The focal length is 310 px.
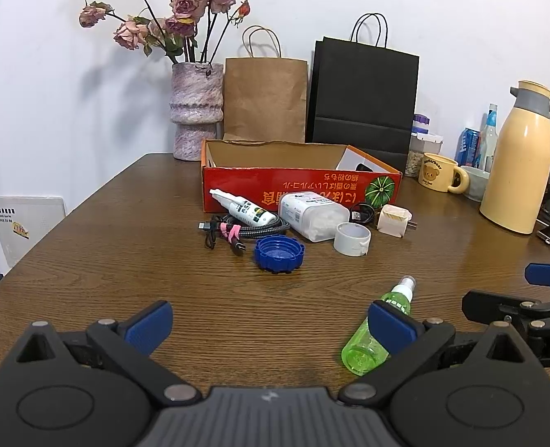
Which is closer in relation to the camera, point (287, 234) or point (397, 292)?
point (397, 292)

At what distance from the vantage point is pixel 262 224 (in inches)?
15.18

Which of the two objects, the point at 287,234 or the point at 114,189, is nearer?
the point at 287,234

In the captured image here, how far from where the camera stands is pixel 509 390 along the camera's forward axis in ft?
0.153

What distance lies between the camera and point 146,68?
0.709m

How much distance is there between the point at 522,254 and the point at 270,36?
75.5 centimetres

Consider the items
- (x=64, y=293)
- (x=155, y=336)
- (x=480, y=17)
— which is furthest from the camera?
(x=480, y=17)

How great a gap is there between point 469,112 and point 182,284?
95.9cm

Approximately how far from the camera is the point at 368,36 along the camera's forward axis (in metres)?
0.695

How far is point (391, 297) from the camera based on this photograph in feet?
0.829

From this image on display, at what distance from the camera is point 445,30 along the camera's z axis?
26.57 inches

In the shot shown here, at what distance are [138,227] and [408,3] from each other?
2.913 feet

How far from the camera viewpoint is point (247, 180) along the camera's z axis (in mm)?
437

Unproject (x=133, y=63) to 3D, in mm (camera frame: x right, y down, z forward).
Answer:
(-389, -443, 698)

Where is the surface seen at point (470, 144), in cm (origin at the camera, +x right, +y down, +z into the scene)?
(59.8, -24.1, 77.5)

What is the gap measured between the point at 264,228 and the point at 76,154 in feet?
2.513

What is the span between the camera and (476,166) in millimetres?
803

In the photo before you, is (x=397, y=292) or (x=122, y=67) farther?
(x=122, y=67)

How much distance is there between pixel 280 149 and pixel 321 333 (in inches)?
19.05

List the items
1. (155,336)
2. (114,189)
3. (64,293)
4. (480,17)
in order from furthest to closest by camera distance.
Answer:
1. (480,17)
2. (114,189)
3. (64,293)
4. (155,336)

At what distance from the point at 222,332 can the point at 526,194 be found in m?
0.601

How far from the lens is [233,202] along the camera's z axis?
15.89 inches

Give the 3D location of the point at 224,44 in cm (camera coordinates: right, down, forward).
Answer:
(-13.1, -46.8, 69.5)
